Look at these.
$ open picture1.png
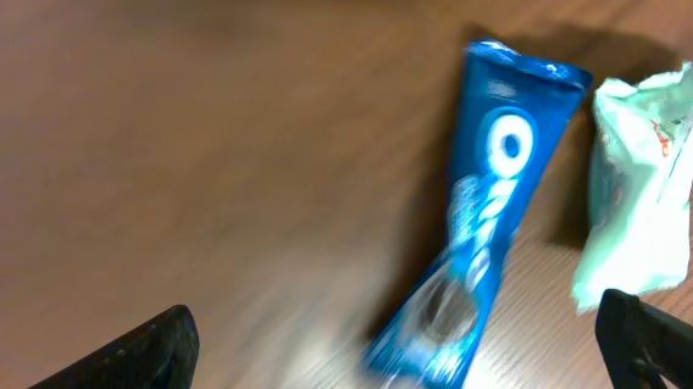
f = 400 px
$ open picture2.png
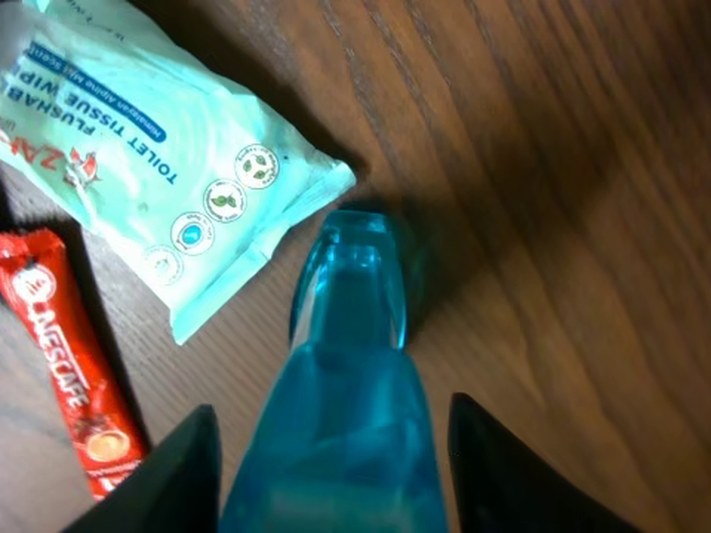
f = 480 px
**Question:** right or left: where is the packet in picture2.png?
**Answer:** Left.

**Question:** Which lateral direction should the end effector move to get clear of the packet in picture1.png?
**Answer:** Left.

